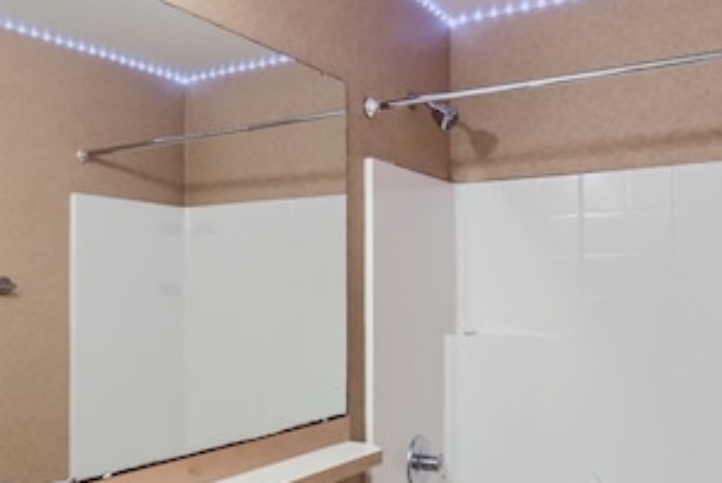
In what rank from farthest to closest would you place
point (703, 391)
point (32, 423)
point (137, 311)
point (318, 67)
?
point (703, 391) → point (318, 67) → point (137, 311) → point (32, 423)

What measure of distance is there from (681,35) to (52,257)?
2.32 metres

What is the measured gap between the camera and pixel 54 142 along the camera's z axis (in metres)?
1.47

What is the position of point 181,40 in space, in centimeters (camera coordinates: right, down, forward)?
(-45, -49, 180)

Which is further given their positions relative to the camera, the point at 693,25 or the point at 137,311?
the point at 693,25

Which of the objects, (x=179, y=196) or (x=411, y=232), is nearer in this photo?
(x=179, y=196)

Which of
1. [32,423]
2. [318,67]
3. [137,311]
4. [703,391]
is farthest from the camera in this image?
[703,391]

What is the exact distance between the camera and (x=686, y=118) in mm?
2767

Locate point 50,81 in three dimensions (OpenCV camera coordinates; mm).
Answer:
(-644, -328, 1474)

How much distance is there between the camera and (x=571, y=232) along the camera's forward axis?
290 cm

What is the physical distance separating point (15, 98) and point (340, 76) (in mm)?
1172

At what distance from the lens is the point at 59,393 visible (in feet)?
4.72

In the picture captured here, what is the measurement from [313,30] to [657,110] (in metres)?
1.32

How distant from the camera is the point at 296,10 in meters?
2.19

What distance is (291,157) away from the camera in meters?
2.17

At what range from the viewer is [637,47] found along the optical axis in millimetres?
2839

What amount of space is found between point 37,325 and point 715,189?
2.30 m

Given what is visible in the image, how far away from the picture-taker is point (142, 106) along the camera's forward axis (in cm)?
170

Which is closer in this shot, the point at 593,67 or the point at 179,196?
the point at 179,196

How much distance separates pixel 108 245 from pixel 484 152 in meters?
1.83

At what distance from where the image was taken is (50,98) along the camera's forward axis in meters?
1.47

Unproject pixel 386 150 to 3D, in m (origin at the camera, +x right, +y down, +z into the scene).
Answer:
(0.08, -0.31, 2.58)

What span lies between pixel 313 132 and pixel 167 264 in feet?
2.24
